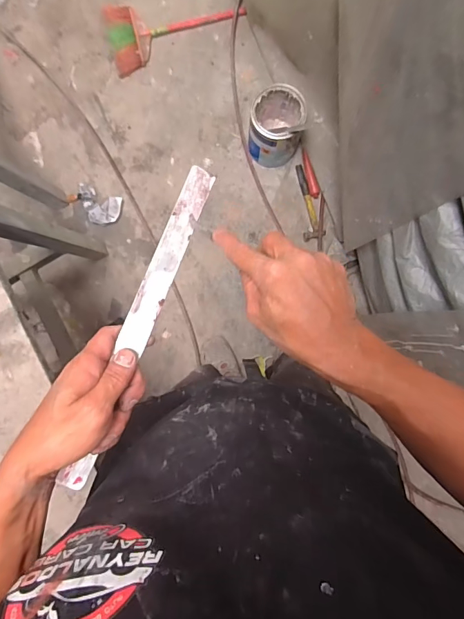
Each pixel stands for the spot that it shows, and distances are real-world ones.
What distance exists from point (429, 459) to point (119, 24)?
1.650 meters

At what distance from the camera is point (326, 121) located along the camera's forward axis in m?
1.310

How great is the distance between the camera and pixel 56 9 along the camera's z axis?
1.438 m

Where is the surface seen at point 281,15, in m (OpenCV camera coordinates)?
(0.148, -0.883, 1.186)

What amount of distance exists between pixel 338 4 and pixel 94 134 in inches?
34.58

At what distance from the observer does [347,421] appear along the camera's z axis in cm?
47.5

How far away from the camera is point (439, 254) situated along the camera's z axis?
0.837 m

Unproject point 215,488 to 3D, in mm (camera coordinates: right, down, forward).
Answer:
(-12, 128, 283)

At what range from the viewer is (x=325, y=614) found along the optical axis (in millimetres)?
184

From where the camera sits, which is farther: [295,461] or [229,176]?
[229,176]

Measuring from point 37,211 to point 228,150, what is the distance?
715 mm

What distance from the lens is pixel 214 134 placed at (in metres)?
1.405

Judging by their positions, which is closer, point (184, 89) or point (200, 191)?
point (200, 191)

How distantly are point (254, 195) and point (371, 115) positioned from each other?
0.652 metres

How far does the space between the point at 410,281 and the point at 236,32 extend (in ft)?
3.668

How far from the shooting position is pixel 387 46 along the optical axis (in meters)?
0.654

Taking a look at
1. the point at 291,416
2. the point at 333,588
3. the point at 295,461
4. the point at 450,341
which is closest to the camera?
the point at 333,588

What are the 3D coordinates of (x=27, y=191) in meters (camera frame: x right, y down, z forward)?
(-0.610, -0.354, 1.179)

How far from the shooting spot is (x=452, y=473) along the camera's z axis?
12.05 inches

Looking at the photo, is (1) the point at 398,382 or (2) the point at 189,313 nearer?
(1) the point at 398,382

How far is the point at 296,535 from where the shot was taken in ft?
0.736

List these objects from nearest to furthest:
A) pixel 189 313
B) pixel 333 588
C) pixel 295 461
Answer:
pixel 333 588 → pixel 295 461 → pixel 189 313

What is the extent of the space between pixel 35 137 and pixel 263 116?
0.811 m
